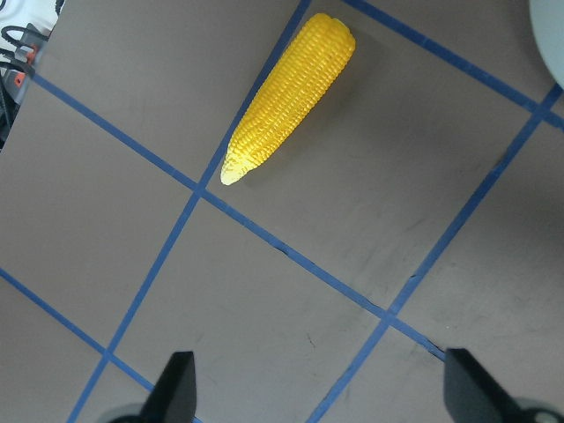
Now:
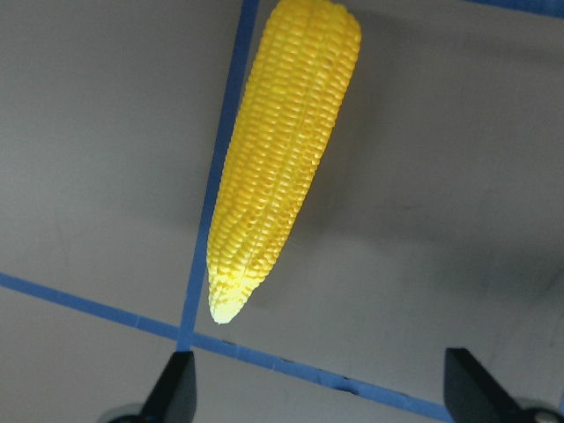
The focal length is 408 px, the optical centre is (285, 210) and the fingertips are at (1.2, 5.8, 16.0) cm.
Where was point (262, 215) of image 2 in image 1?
[267, 127]
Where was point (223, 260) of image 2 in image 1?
[238, 146]
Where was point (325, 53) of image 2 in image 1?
[329, 51]
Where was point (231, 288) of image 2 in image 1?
[237, 164]
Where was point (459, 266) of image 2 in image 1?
[368, 199]
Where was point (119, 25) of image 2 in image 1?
out of view
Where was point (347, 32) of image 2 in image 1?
[345, 44]
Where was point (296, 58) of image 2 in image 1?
[313, 49]
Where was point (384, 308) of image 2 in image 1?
[318, 210]
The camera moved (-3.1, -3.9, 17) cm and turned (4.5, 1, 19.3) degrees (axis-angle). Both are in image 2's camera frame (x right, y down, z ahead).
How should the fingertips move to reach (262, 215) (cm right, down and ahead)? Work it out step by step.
Match in image 1: (267, 127)
Lens distortion: small
Corrected for the turn = (267, 127) rotated by (-4.5, -1, -19.3) degrees = (239, 171)
Shift in y = 171 - 215 = -44 px
Pixels from centre = 171 - 210 = -39 px
Depth = (focal length * move down - pixels from centre * move ahead) / shift = (408 * (-3.9) - (-39) * 17) / (-44) = (-1591.2 - (-663)) / (-44) = -928.2 / (-44) = 21.1 cm
Right of the camera = (x - centre x) * depth / focal length = (262 - 285) * 21.1 / 408 = -1.2 cm
Down from the camera = (y - centre y) * depth / focal length = (215 - 210) * 21.1 / 408 = 0.3 cm
Offset = (right, down, depth) - fingertips = (-1.2, 0.3, 21.1) - (1.2, 5.8, 16.0) = (-2.4, -5.5, 5.1) cm
Between the fingers? no
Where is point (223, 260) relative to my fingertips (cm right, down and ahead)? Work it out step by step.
Match in image 1: (238, 146)
Lens distortion: small
Corrected for the turn = (238, 146) rotated by (-4.5, -1, -19.3) degrees = (218, 198)
Shift in y = 198 - 260 = -62 px
Pixels from centre = 198 - 210 = -12 px
Depth = (focal length * move down - pixels from centre * move ahead) / shift = (408 * (-3.9) - (-12) * 17) / (-62) = (-1591.2 - (-204)) / (-62) = -1387.2 / (-62) = 22.4 cm
Right of the camera = (x - centre x) * depth / focal length = (223 - 285) * 22.4 / 408 = -3.4 cm
Down from the camera = (y - centre y) * depth / focal length = (260 - 210) * 22.4 / 408 = 2.7 cm
Offset = (right, down, depth) - fingertips = (-3.4, 2.7, 22.4) - (1.2, 5.8, 16.0) = (-4.6, -3.1, 6.4) cm
Between the fingers? no
